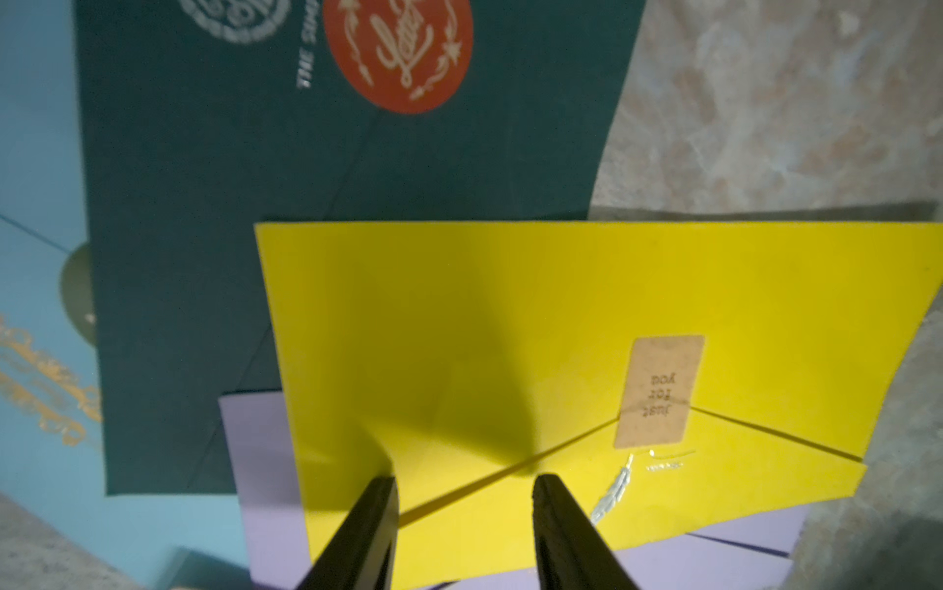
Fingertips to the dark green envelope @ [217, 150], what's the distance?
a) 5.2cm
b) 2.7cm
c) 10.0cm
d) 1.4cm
c
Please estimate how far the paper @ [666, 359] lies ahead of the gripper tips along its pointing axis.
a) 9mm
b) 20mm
b
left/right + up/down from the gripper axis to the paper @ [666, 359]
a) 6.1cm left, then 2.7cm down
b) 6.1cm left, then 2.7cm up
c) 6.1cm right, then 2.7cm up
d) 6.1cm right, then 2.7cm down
c
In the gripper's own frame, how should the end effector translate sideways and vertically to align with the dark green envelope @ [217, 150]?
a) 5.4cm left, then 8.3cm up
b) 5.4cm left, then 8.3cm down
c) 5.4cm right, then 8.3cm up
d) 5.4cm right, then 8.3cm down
a
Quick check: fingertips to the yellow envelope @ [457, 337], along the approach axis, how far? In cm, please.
1.2cm
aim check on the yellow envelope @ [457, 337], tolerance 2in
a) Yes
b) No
a
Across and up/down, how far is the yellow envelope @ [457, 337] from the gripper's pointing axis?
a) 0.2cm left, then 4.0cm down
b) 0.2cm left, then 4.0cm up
b
